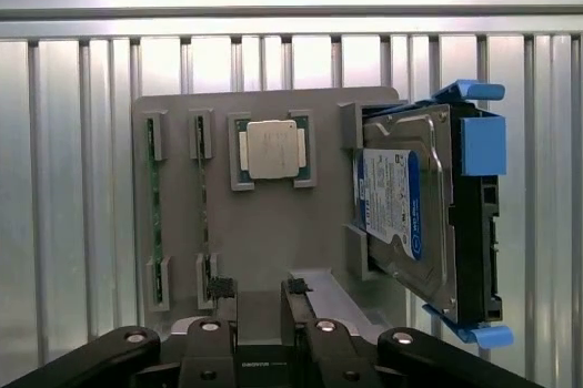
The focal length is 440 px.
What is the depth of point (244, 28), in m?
0.347
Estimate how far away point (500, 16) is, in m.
0.356
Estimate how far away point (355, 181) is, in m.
0.329
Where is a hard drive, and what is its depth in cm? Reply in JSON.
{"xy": [428, 165], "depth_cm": 21.5}
